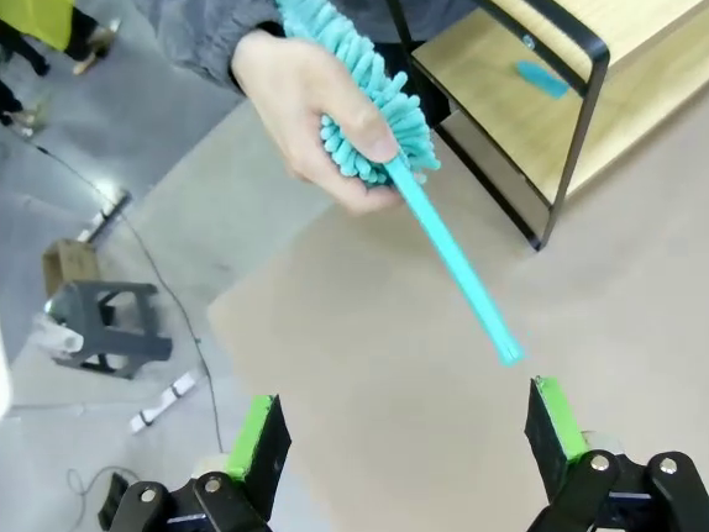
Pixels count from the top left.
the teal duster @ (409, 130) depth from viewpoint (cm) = 27
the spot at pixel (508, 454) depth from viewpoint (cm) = 45
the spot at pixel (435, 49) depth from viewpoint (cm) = 39
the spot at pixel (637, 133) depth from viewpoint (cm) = 31
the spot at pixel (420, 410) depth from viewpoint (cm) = 49
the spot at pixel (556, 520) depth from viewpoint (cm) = 7
